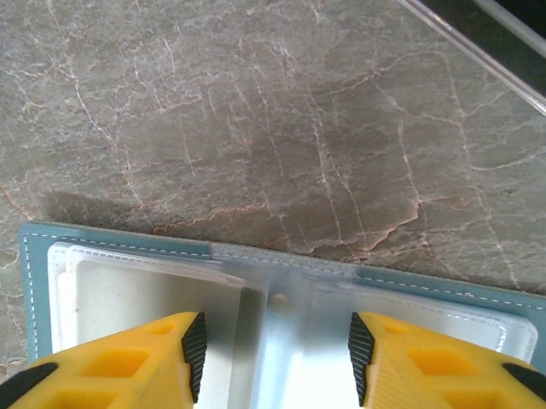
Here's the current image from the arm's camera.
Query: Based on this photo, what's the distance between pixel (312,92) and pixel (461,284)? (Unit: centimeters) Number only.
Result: 6.6
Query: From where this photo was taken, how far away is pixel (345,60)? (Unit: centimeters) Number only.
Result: 8.3
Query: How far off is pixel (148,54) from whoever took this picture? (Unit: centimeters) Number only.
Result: 9.1
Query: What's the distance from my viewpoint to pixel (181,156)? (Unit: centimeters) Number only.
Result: 9.6
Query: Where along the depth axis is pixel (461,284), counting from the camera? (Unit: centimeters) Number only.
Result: 9.1
